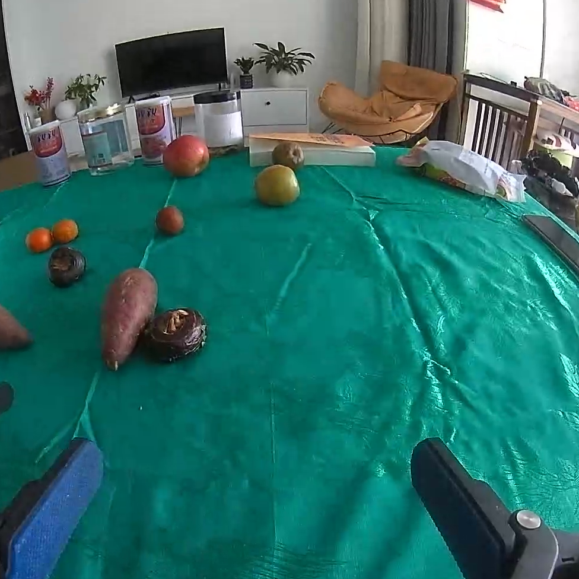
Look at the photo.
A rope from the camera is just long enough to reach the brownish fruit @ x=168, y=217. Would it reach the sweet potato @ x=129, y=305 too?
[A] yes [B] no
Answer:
[A] yes
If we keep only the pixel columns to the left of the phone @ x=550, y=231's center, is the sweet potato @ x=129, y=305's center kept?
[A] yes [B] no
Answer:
[A] yes
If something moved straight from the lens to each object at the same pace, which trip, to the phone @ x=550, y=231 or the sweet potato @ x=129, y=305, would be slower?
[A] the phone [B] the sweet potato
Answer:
[A] the phone
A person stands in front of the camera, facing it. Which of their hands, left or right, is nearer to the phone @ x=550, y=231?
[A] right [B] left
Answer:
[B] left
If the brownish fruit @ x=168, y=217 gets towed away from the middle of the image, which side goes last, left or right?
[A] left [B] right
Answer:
[B] right
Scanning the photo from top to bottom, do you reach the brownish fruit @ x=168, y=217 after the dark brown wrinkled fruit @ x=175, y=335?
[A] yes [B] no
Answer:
[B] no
